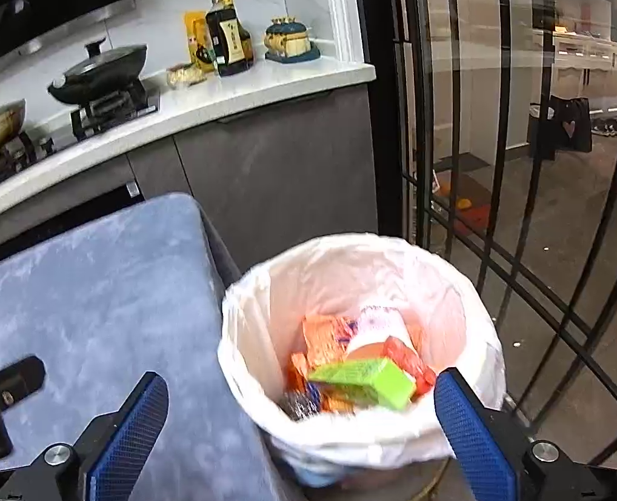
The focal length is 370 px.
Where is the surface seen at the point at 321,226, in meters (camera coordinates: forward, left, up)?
(1.112, -0.038, 0.072)

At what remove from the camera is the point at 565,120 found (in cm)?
46.4

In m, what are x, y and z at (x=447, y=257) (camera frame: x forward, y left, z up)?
(0.971, -0.376, -0.016)

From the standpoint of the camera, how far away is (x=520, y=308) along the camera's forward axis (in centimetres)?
72.5

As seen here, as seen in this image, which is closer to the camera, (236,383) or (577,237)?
(236,383)

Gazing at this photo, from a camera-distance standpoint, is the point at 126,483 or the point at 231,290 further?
the point at 231,290

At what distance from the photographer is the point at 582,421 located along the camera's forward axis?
749mm

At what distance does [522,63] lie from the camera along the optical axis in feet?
1.637

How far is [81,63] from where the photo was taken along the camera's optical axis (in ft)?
2.706

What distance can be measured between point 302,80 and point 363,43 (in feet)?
0.707

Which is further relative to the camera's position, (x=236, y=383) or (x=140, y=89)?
(x=140, y=89)

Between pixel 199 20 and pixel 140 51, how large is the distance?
1.096 feet

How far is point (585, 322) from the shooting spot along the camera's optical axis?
21.51 inches

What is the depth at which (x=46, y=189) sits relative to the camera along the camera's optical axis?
74.5 cm

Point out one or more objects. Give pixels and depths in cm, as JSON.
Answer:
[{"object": "pink-and-white cup", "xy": [376, 325], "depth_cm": 40.6}, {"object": "blue-grey table", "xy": [88, 306], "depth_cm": 40.3}, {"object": "white bag", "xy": [331, 264], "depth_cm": 44.3}, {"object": "green box", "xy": [361, 382], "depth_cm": 29.7}]

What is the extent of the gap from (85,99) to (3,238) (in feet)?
1.448

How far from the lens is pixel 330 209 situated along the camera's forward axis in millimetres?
1089

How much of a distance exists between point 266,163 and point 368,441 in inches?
31.39
